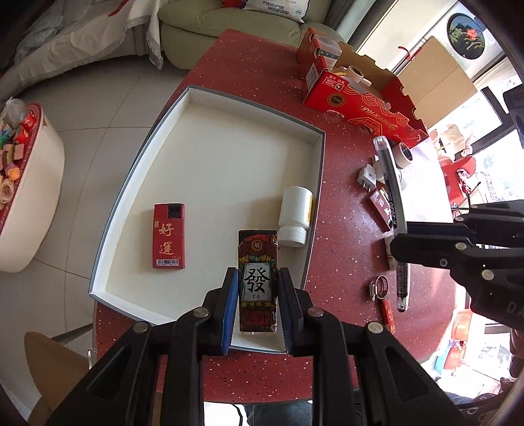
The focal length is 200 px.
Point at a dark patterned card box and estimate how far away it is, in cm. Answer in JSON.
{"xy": [258, 281], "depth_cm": 11.9}
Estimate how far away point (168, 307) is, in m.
0.189
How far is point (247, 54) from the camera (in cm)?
33.4
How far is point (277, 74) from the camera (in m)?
0.334
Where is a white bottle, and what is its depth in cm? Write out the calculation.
Pixel: (295, 216)
Opposite edges: (280, 214), (310, 219)
Size in pixels = √((310 − 280)² + (219 − 214)²) = 30 px
Physical size ≈ 3.4 cm
Depth = focal length × physical size ÷ size in pixels = 200 × 3.4 ÷ 30 = 22.7 cm
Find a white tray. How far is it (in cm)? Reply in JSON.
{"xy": [203, 98], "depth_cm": 24.4}
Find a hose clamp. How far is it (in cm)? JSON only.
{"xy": [378, 287], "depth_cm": 26.7}
